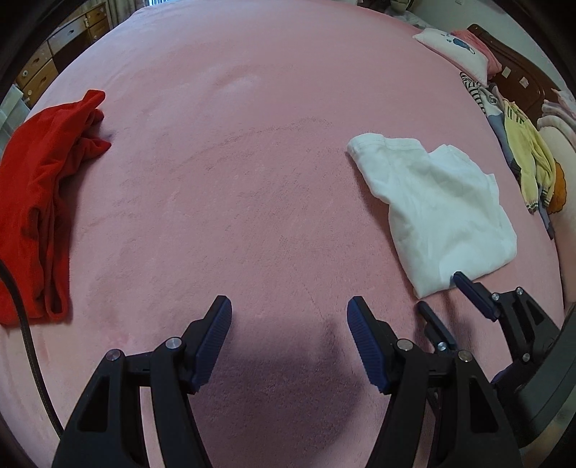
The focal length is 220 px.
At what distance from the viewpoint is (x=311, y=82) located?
0.727ft

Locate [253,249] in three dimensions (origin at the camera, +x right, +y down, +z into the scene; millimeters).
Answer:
(-23, 4, 148)

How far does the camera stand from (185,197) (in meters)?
0.150

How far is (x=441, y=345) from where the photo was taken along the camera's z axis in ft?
0.382

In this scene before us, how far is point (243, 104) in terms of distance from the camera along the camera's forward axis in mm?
189

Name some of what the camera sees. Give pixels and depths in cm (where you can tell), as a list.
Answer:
- crumpled red garment (43, 187)
- pink bed (234, 162): 16.6 cm

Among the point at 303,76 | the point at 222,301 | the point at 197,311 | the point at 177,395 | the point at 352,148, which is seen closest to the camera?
the point at 177,395

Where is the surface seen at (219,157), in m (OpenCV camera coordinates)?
(-0.056, -0.070, 0.165)

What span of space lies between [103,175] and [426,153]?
328mm

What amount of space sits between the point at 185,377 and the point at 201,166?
5.90 inches

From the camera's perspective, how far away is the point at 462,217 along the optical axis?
0.186 meters

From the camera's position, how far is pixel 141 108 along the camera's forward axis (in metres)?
0.169

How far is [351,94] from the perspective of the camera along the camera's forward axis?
0.754 ft

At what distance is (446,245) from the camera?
0.168m

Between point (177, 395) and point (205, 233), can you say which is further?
point (205, 233)

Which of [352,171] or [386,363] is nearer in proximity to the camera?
[386,363]

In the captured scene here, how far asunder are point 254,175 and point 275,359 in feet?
0.441

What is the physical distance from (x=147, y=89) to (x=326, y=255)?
279 millimetres
